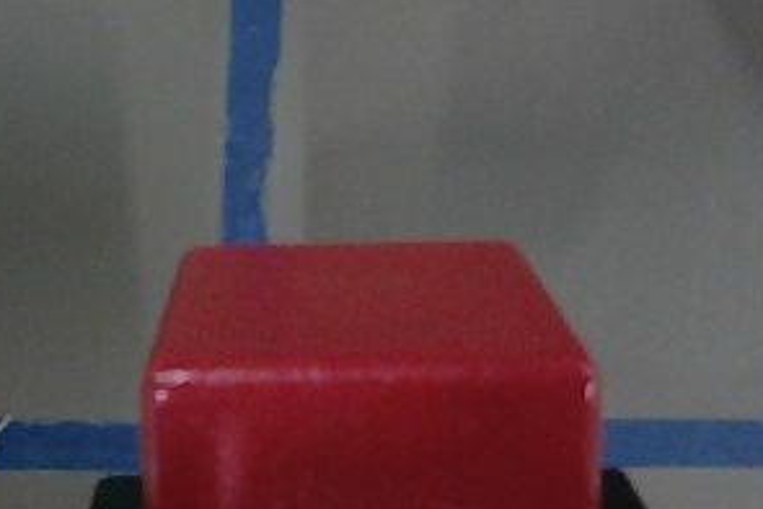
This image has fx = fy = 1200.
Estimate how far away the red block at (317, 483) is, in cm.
13.3
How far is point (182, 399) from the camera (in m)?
0.130
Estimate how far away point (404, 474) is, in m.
0.131
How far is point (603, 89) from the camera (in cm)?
22.1
